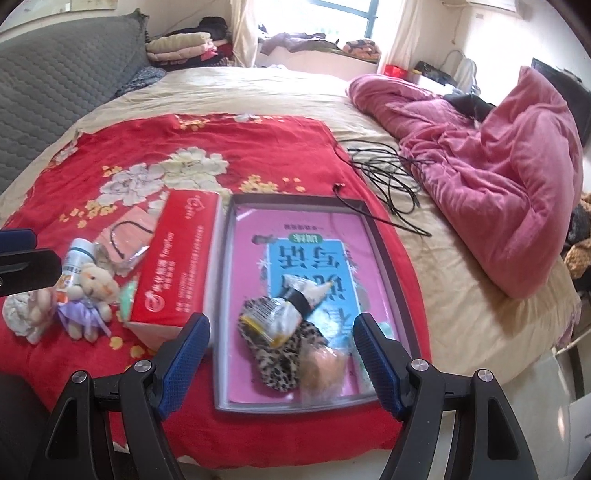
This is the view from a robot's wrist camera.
camera depth of the teddy bear located at x=90, y=294 ... 211 mm
depth reading for the pink packet located at x=127, y=235 ... 294 mm
the crumpled pink quilt located at x=485, y=172 z distance from camera ... 398 mm
the white bottle located at x=74, y=258 observed depth ... 230 mm
farther from camera (the red floral blanket located at x=131, y=160 vs the red tissue box located at x=175, y=270) ... the red floral blanket
the leopard-print cloth located at x=281, y=365 z-depth ... 212 mm
